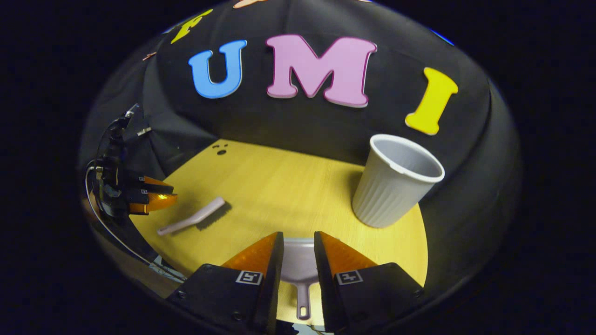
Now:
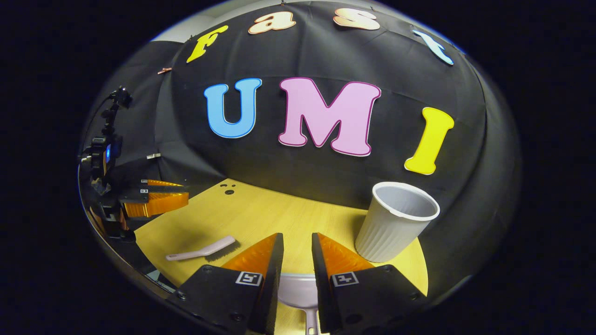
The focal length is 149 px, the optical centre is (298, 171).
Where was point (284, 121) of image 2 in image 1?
[272, 74]
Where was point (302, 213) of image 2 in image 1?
[296, 169]
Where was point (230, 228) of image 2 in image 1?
[222, 190]
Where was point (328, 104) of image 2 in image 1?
[318, 56]
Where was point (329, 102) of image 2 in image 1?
[320, 54]
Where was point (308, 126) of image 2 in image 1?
[298, 77]
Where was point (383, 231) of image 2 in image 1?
[382, 189]
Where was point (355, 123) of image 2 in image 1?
[350, 73]
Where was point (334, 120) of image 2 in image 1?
[326, 70]
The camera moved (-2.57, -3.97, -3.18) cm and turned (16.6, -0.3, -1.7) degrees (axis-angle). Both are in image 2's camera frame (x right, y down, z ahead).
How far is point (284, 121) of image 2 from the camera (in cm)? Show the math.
In image 1: (272, 74)
Lens distortion: too large to triangulate
Depth: about 54.1 cm
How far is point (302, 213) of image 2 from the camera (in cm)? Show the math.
In image 1: (296, 169)
Lens distortion: too large to triangulate
Depth: about 65.1 cm
